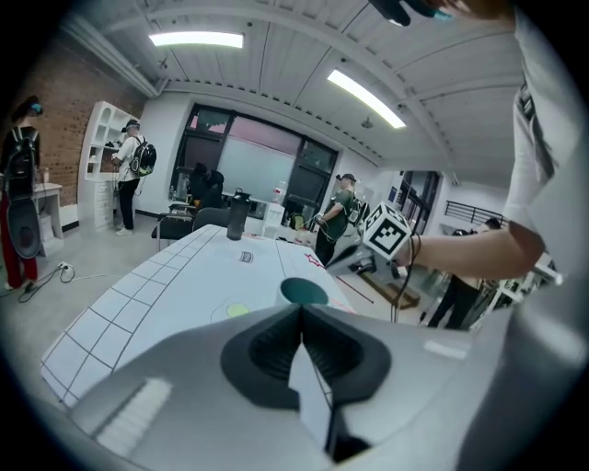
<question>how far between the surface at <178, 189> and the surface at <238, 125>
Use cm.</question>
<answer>The distance is about 200.3 centimeters.</answer>
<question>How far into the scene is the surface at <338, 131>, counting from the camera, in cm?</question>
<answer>Somewhere near 264.9 centimeters.</answer>
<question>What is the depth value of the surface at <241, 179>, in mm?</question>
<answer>That's 2869 millimeters.</answer>
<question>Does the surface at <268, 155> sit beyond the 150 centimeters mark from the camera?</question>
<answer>yes</answer>
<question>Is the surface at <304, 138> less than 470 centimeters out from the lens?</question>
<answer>yes</answer>
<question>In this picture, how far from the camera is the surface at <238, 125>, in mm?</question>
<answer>Looks like 2465 millimeters.</answer>
